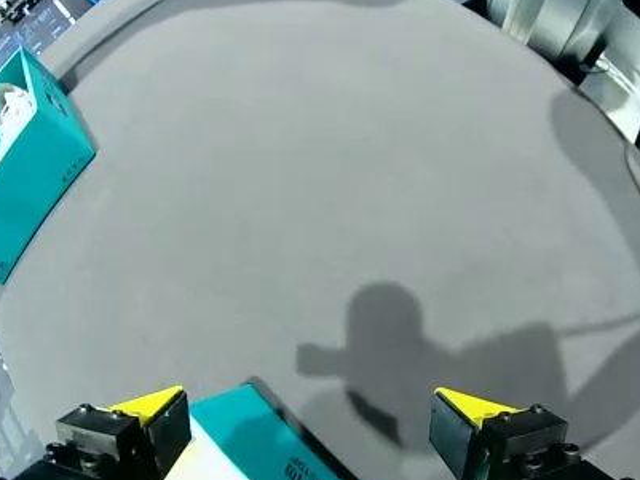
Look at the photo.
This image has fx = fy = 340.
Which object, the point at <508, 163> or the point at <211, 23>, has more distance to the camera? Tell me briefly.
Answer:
The point at <211, 23> is the farther one.
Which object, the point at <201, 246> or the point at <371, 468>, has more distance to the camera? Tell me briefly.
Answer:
The point at <201, 246> is the farther one.
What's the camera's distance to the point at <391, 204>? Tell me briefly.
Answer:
Approximately 35.1 cm.
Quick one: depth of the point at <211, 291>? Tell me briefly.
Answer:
Roughly 34.6 cm.
